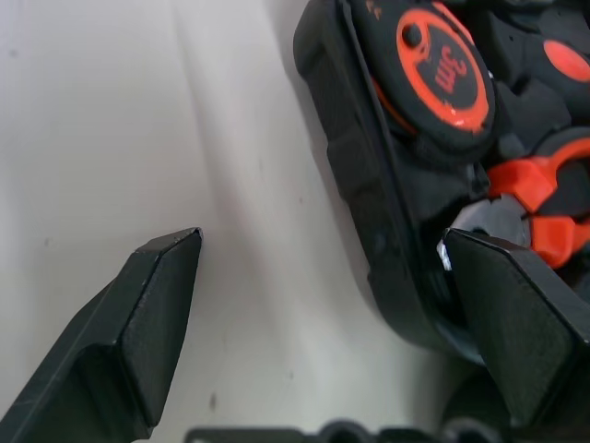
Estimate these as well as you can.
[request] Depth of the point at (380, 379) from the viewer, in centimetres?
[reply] roughly 12.0cm
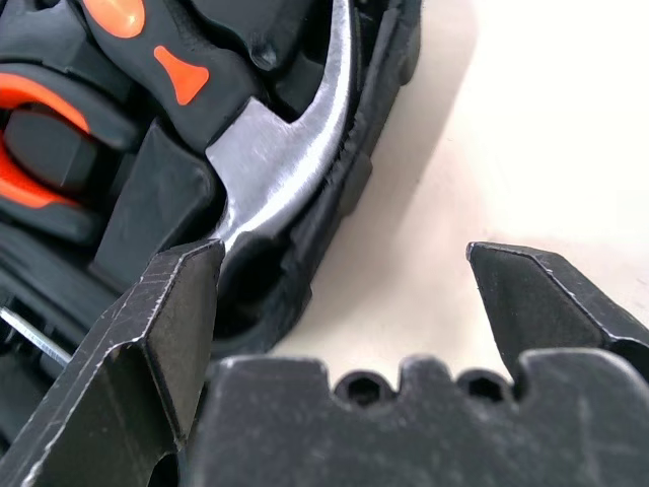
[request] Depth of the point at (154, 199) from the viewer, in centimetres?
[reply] roughly 12.6cm
